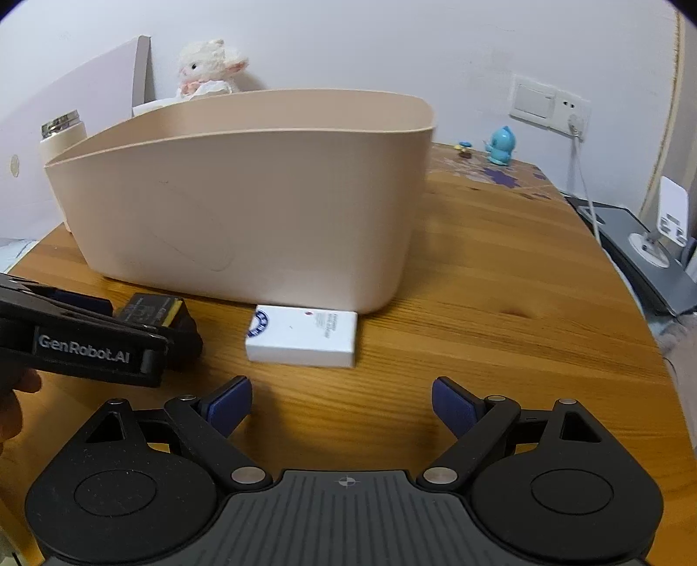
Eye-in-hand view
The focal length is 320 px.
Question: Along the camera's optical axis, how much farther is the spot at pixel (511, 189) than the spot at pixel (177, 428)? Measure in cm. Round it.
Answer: 31 centimetres

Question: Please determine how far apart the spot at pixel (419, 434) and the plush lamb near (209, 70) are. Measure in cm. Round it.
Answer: 60 centimetres

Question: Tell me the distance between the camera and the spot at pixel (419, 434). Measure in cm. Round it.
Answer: 14 centimetres

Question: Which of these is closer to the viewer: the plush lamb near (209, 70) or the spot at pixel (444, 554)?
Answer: the spot at pixel (444, 554)

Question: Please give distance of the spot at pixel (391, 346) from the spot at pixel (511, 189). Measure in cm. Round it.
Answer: 33 centimetres

